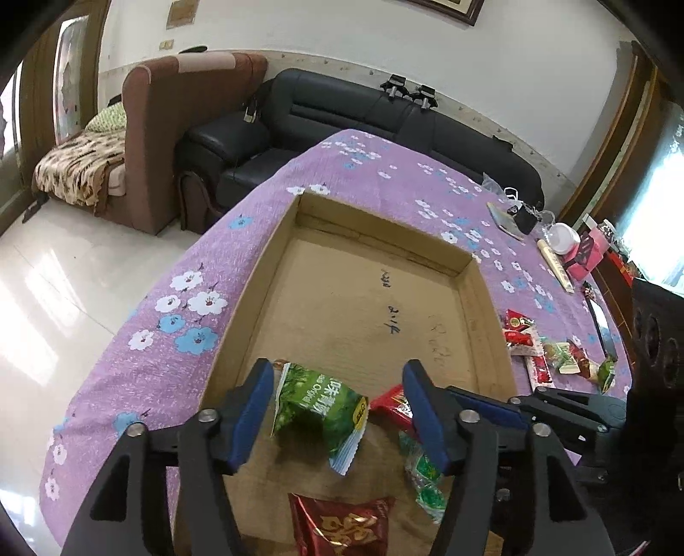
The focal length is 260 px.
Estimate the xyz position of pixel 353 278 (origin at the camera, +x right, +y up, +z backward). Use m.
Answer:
(0.014, 0.014, -0.229)

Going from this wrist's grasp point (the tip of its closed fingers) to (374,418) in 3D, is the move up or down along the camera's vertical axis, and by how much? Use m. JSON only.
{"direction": "down", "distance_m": 0.044}

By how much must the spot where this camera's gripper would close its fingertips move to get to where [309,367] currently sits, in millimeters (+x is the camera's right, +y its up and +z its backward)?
(-18, -12, -35)

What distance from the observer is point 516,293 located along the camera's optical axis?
0.312m

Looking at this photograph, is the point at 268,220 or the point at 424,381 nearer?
the point at 424,381

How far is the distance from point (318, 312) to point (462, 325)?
14.2 centimetres

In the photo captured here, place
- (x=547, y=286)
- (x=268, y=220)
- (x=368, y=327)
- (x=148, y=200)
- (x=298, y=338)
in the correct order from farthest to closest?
(x=148, y=200), (x=547, y=286), (x=268, y=220), (x=368, y=327), (x=298, y=338)

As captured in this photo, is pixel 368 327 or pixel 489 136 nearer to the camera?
pixel 368 327

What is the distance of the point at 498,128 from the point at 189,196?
1.819m

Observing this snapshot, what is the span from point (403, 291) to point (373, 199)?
0.164m

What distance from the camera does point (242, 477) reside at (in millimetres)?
111

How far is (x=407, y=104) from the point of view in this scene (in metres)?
1.109

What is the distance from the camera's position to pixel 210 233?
21.9cm

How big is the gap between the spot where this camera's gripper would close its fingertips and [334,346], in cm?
5.1

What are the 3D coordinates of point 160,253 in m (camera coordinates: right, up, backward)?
(-0.863, 0.201, -1.058)

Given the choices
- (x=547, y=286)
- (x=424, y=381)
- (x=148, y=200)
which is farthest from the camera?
(x=148, y=200)

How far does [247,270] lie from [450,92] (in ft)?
5.449

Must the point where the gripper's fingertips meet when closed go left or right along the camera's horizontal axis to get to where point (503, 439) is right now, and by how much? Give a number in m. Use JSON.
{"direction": "right", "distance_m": 0.054}

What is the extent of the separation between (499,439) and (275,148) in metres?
1.508

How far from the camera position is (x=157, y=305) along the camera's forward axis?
0.156m

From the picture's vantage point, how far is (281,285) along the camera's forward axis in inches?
8.02

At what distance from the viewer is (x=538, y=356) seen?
0.226 metres

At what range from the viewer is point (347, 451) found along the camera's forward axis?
0.113 meters

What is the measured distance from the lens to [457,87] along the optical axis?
3.497ft

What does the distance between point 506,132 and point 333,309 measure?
1.770 m

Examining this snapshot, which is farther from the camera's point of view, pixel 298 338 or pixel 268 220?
pixel 268 220

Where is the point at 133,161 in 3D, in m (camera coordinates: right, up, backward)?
(-0.882, 0.579, -0.764)
